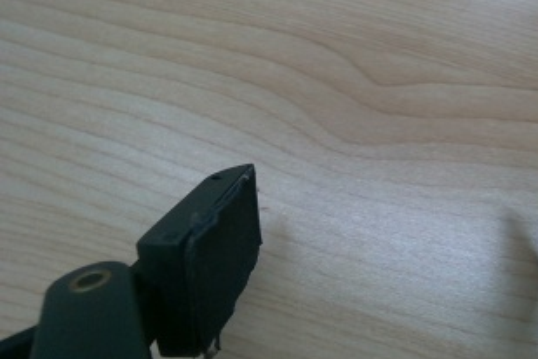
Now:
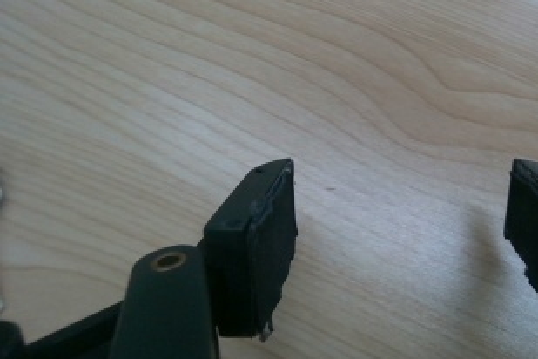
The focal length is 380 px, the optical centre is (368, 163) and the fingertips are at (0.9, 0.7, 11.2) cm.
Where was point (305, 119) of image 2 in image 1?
[231, 138]
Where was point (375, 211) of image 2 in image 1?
[315, 225]
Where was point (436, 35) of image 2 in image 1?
[361, 33]
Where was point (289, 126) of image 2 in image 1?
[215, 147]
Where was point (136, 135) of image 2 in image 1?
[44, 181]
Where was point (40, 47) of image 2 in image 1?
out of view
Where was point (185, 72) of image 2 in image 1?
[97, 106]
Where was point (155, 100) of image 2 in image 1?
[65, 140]
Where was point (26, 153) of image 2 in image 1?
out of view
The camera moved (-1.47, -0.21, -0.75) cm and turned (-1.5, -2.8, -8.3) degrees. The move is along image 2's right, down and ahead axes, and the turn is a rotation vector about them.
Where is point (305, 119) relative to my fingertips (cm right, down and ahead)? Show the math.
Same point in image 1: (231, 138)
Lens distortion: small
Corrected for the turn = (231, 138) rotated by (1.5, 2.8, 8.3) degrees = (257, 111)
Parallax in x = 257 - 305 = -48 px
Pixels from centre = 257 - 368 = -111 px
Depth = (focal length × move right - pixels from centre × move ahead) / parallax = (380 × (-1.47) - (-111) × (-0.75)) / (-48) = (-558.6 - 83.25) / (-48) = -641.85 / (-48) = 13.4 cm
Right of the camera = (x - centre x) × depth / focal length = (305 - 368) × 13.4 / 380 = -2.2 cm
Down from the camera = (y - centre y) × depth / focal length = (119 - 163) × 13.4 / 380 = -1.6 cm
From the fingertips = (right, down, depth) - fingertips = (-2.2, -1.6, 13.4) - (0.9, 0.7, 11.2) = (-3.1, -2.3, 2.2) cm
Would the fingertips close on that exact spot? no
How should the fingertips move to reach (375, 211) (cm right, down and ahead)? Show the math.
Same point in image 1: (315, 225)
Lens distortion: small
Corrected for the turn = (315, 225) rotated by (1.5, 2.8, 8.3) degrees = (326, 208)
Parallax in x = 326 - 375 = -49 px
Pixels from centre = 326 - 368 = -42 px
Depth = (focal length × move right - pixels from centre × move ahead) / parallax = (380 × (-1.47) - (-42) × (-0.75)) / (-49) = (-558.6 - 31.5) / (-49) = -590.1 / (-49) = 12.0 cm
Right of the camera = (x - centre x) × depth / focal length = (375 - 368) × 12.0 / 380 = 0.2 cm
Down from the camera = (y - centre y) × depth / focal length = (211 - 163) × 12.0 / 380 = 1.5 cm
From the fingertips = (right, down, depth) - fingertips = (0.2, 1.5, 12.0) - (0.9, 0.7, 11.2) = (-0.7, 0.8, 0.8) cm
Would the fingertips close on that exact spot? maybe
